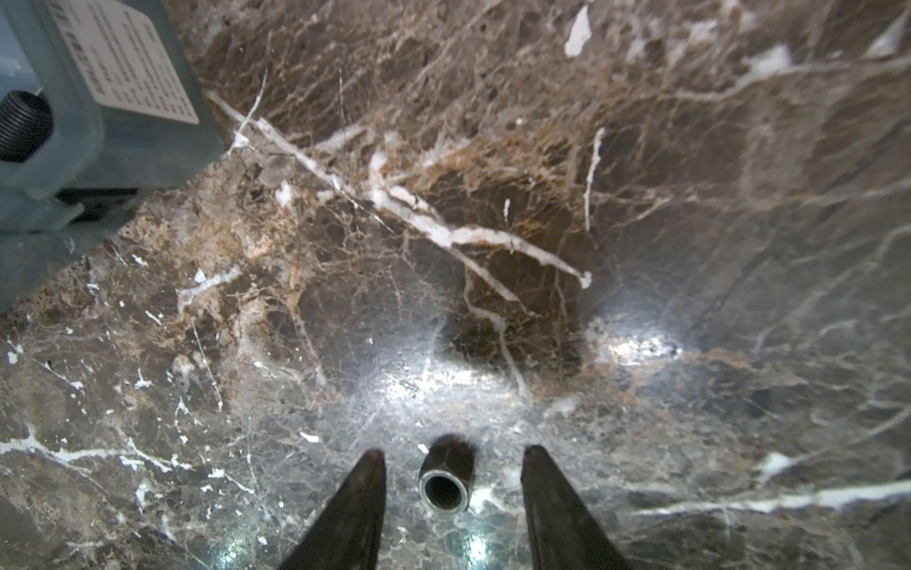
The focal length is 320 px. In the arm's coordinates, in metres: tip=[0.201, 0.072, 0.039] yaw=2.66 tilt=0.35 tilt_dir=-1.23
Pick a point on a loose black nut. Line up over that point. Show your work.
Loose black nut: at (447, 478)
Spot straight below the gripper: (477, 401)
Error right in the image ≈ -0.009 m
Error up in the image ≈ -0.025 m
Image right, in the arm's axes = (cos(yaw), sin(yaw)) = (cos(2.66), sin(2.66)) = (-0.886, 0.463)
Image up, in the arm's axes = (-sin(yaw), cos(yaw)) = (-0.463, -0.886)
Move = error right × image right + error up × image up = -0.009 × (-0.886, 0.463) + (-0.025) × (-0.463, -0.886) = (0.020, 0.018) m
Goal = tip + move = (0.201, 0.072) + (0.020, 0.018) = (0.221, 0.090) m
Distance to move = √(0.020² + 0.018²) = 0.027 m
Lined up to begin with (within 0.02 m)? 0.027 ≥ 0.02, so no
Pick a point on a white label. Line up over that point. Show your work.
White label: at (143, 65)
Spot straight below the gripper: (477, 401)
Error right in the image ≈ -0.103 m
Error up in the image ≈ 0.110 m
Image right, in the arm's axes = (cos(yaw), sin(yaw)) = (cos(2.66), sin(2.66)) = (-0.886, 0.463)
Image up, in the arm's axes = (-sin(yaw), cos(yaw)) = (-0.463, -0.886)
Move = error right × image right + error up × image up = -0.103 × (-0.886, 0.463) + 0.110 × (-0.463, -0.886) = (0.040, -0.145) m
Goal = tip + move = (0.201, 0.072) + (0.040, -0.145) = (0.241, -0.073) m
Distance to move = √(0.040² + (-0.145)²) = 0.150 m
Lined up to begin with (within 0.02 m)? 0.150 ≥ 0.02, so no
